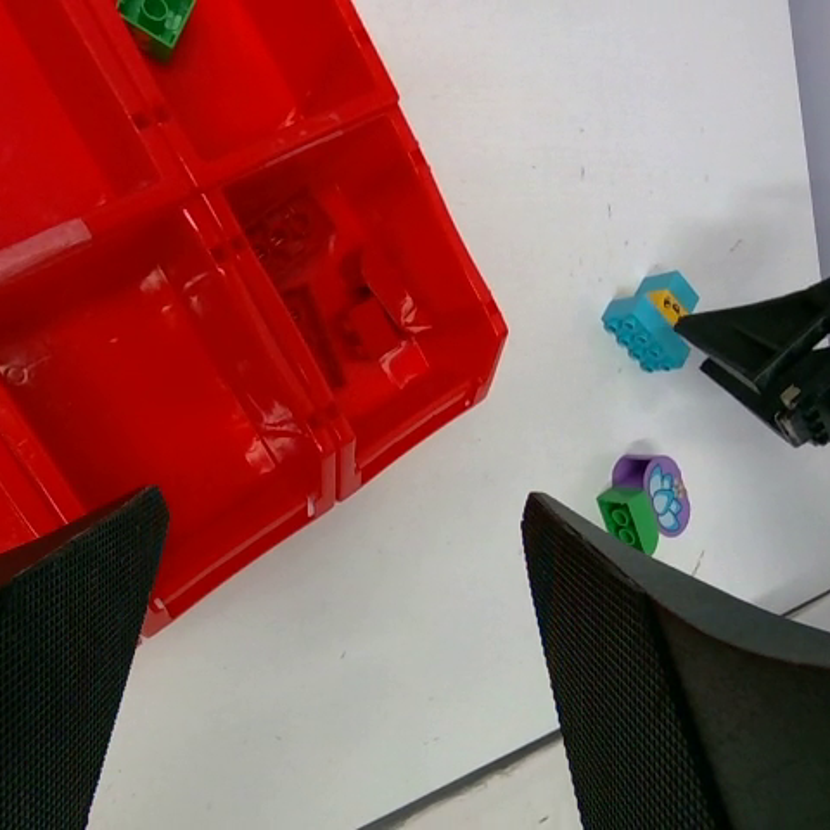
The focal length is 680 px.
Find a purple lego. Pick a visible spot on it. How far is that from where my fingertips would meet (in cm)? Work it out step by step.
Where the fingertips would meet: at (340, 500), depth ≈ 14.9 cm
Purple lego: at (652, 474), depth ≈ 49.1 cm
Forward = object depth − fingertip depth = 49.1 − 14.9 = 34.2 cm
Right of the fingertips ≈ 21.3 cm
Down from the fingertips ≈ 2.3 cm
Straight-line distance = √(forward² + right² + down²) = √(34.2² + 21.3² + 2.3²) = 40.4 cm
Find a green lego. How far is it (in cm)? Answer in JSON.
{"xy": [165, 33], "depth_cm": 35.0}
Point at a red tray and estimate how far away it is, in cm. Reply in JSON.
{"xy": [114, 272], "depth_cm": 33.5}
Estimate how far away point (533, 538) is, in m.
0.142
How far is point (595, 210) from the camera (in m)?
0.509
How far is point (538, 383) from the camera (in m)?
0.484
